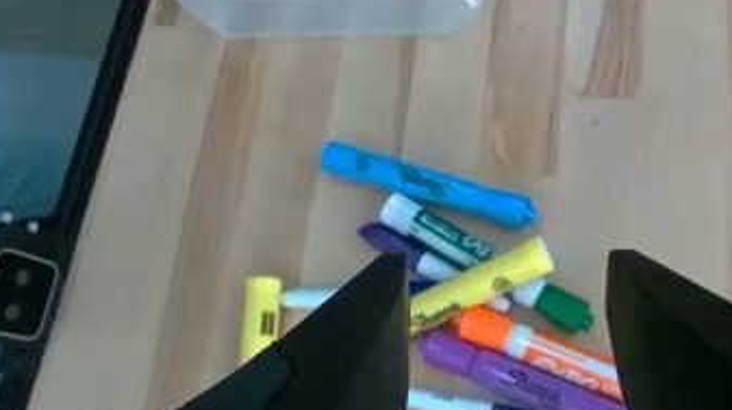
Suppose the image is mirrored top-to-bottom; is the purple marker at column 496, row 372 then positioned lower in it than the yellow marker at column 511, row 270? No
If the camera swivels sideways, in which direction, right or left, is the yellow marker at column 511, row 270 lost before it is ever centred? Left
